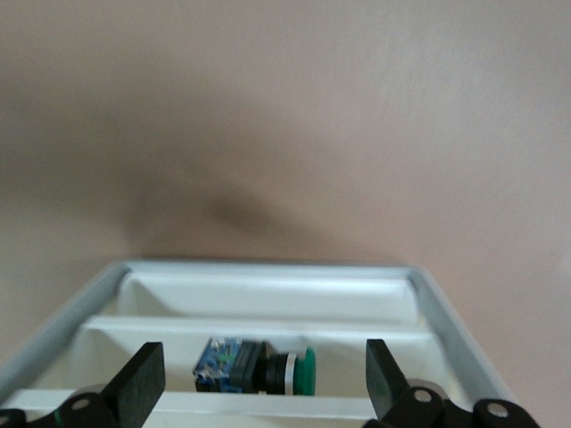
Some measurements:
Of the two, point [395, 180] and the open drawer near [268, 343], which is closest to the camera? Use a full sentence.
Of point [395, 180] and the open drawer near [268, 343], nearest the camera position is the open drawer near [268, 343].
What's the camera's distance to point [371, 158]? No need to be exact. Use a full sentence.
From the viewpoint of this photo, point [371, 158] is 28 centimetres away.
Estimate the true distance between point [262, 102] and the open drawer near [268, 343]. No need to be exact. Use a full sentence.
The Euclidean distance from point [262, 102] to the open drawer near [268, 343] measures 18 centimetres.
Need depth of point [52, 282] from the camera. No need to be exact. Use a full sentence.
The z-distance from the camera to point [52, 282] is 35 centimetres.
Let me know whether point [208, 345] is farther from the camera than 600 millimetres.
No.
